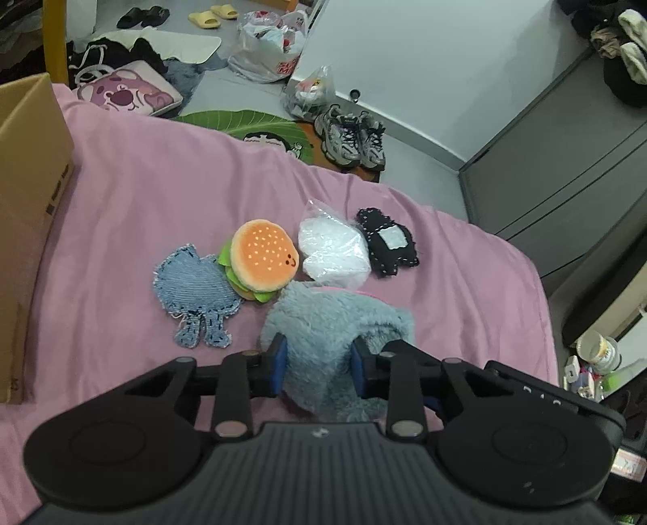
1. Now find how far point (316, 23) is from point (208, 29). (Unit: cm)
69.5
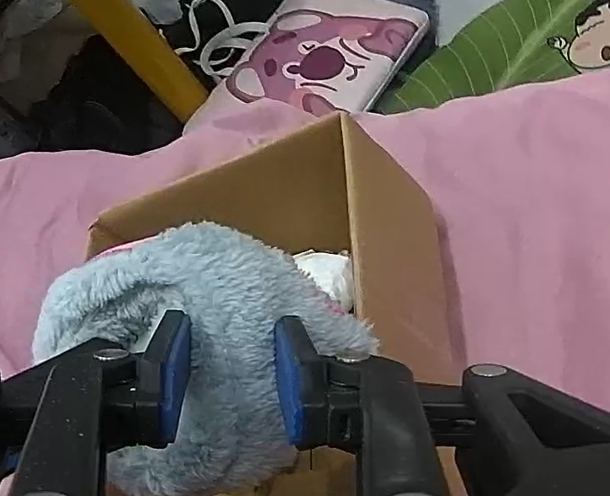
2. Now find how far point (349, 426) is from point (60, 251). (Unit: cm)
39.1
